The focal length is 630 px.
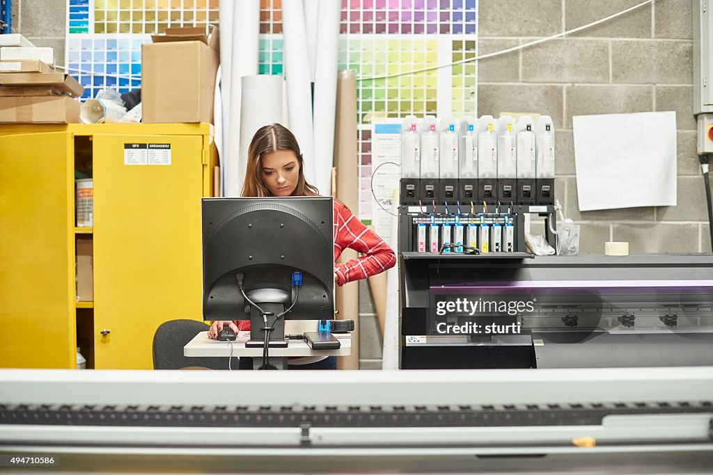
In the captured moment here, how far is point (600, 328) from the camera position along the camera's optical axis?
8.41ft

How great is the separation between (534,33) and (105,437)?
12.0 ft

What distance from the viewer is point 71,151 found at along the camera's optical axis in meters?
3.31

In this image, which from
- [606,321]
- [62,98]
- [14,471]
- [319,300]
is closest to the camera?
[14,471]

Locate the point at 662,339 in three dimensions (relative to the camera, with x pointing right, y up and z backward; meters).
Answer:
(1.24, -0.41, -2.56)

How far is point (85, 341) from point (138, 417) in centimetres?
309

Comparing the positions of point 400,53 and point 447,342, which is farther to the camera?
point 400,53

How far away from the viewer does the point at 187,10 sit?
382cm

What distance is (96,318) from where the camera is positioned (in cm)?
330

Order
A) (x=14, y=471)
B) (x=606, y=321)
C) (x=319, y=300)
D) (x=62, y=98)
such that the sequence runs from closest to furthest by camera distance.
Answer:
(x=14, y=471) < (x=319, y=300) < (x=606, y=321) < (x=62, y=98)

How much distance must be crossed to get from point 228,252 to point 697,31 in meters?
3.31

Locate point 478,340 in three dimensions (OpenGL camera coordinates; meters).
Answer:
(0.50, -0.42, -2.60)

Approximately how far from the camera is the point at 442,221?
2879 mm

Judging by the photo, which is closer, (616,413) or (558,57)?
(616,413)

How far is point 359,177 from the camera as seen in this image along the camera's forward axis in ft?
12.4

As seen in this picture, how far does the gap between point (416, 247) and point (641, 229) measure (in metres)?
1.77

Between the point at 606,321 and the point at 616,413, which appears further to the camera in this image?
the point at 606,321

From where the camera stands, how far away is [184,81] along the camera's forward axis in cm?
332

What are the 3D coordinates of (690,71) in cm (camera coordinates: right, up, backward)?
(202, 101, -383)

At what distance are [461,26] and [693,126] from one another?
5.04 ft

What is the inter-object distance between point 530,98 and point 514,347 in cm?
184

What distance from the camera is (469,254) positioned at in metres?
2.60

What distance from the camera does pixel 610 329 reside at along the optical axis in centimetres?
256
